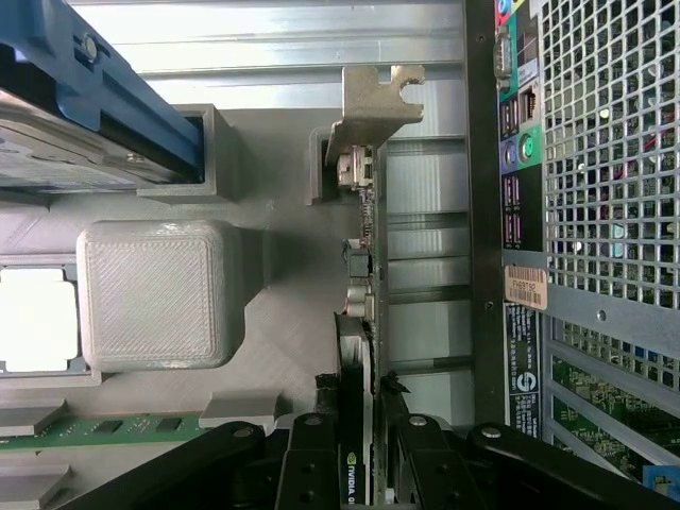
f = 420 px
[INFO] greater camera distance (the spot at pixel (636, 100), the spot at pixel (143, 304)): the spot at pixel (636, 100)
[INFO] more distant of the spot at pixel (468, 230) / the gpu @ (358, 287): the spot at pixel (468, 230)
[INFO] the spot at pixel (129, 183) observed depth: 17 centimetres
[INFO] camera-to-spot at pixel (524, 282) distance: 19 centimetres
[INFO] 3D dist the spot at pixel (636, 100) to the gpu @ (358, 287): 10 centimetres
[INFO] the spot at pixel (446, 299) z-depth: 23 centimetres
